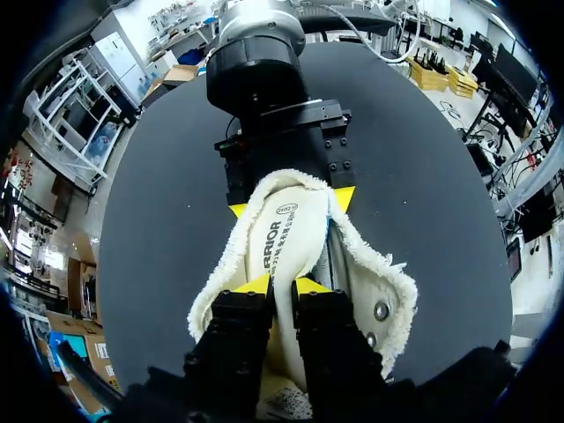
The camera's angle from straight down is 24°.
